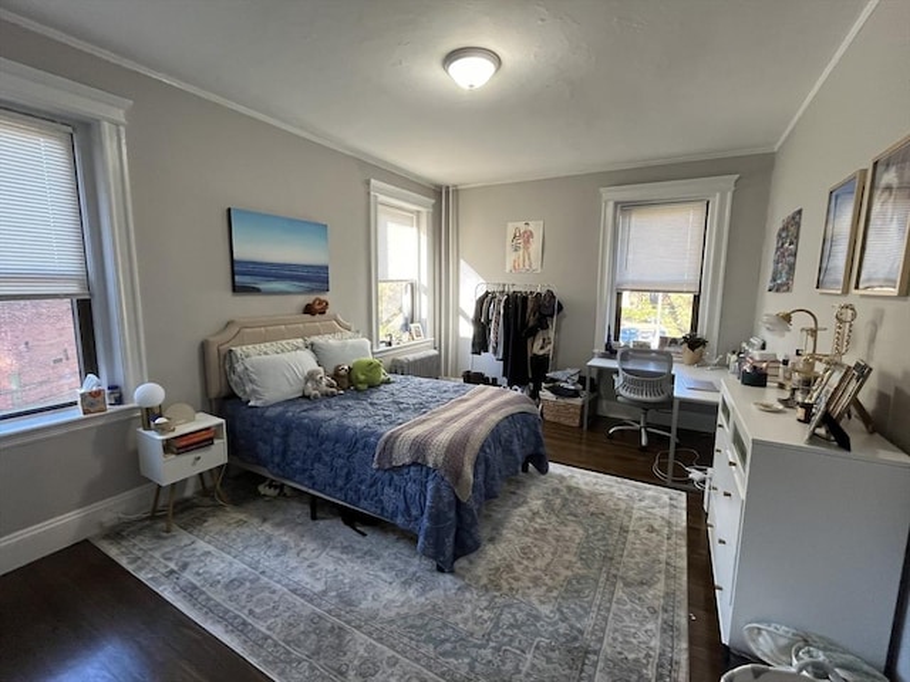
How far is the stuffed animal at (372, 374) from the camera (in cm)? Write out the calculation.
Edge pixels: (348, 377), (390, 377)
Real size ≈ 32.9 cm
Apparent size = 390 - 348 = 42 px
Focal length ≈ 410 px
Distance = focal length × real size / apparent size = 410 × 32.9 / 42 = 321.2 cm
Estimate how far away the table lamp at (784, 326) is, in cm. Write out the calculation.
Edge pixels: (763, 316), (817, 344)
Real size ≈ 29.9 cm
Apparent size = √((817 - 763)² + (344 - 316)²) = 61 px
Distance = focal length × real size / apparent size = 410 × 29.9 / 61 = 201.0 cm
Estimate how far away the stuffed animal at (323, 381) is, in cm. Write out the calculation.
Edge pixels: (302, 390), (341, 390)
Real size ≈ 27.8 cm
Apparent size = 341 - 302 = 39 px
Distance = focal length × real size / apparent size = 410 × 27.8 / 39 = 292.3 cm
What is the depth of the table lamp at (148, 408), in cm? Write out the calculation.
Edge pixels: (149, 381), (149, 429)
Real size ≈ 27.4 cm
Apparent size = 429 - 381 = 48 px
Distance = focal length × real size / apparent size = 410 × 27.4 / 48 = 234.0 cm
